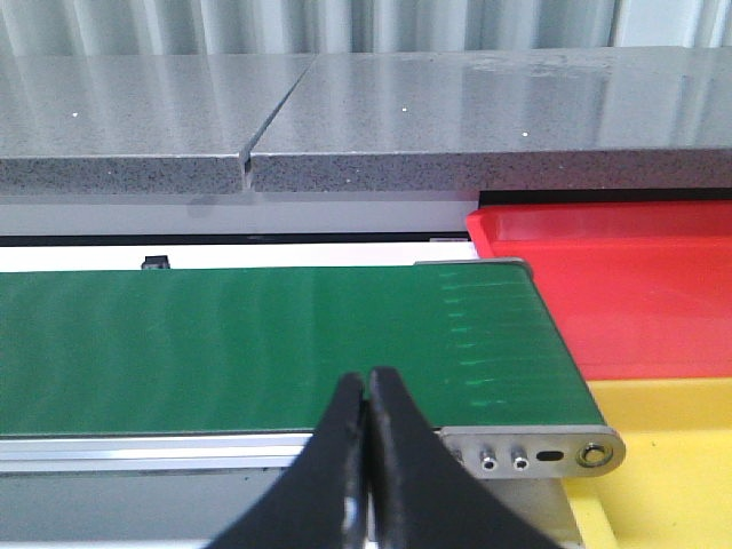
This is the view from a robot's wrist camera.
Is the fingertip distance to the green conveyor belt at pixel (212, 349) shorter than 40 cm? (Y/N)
Y.
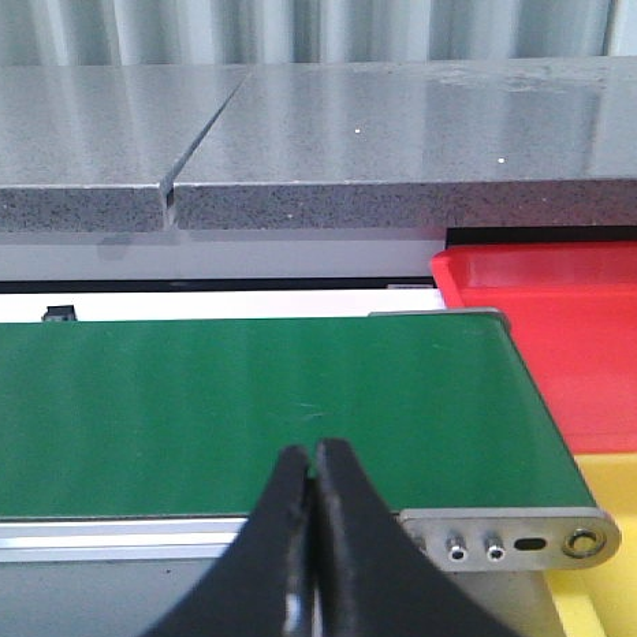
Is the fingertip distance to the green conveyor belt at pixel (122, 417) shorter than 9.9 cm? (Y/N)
N.
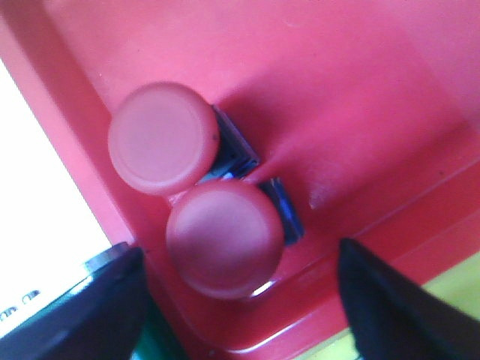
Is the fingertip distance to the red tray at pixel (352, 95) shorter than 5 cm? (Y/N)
N.
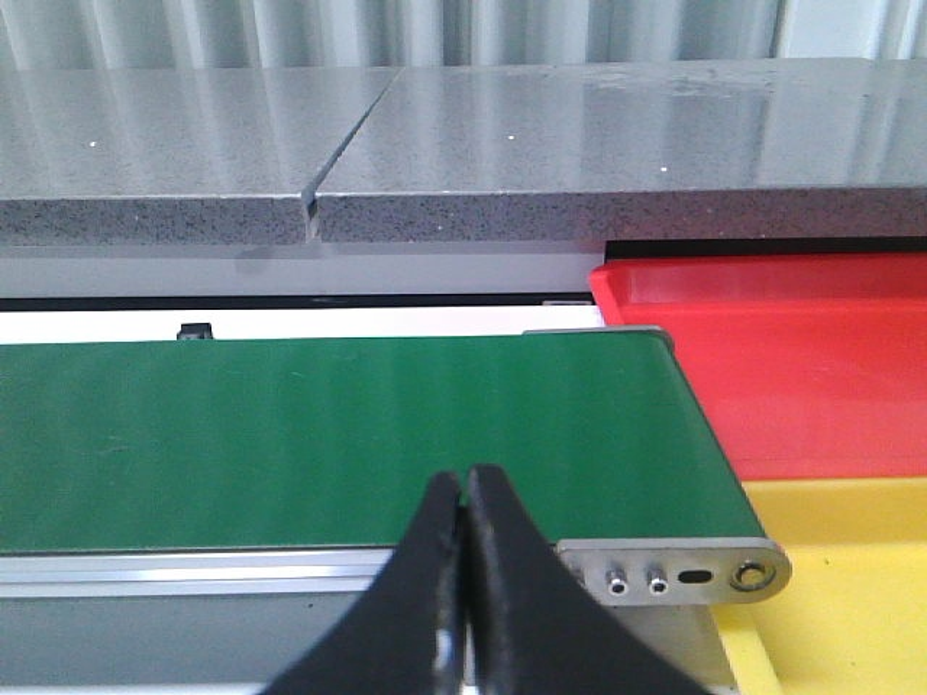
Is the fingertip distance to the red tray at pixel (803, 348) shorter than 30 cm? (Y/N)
N.
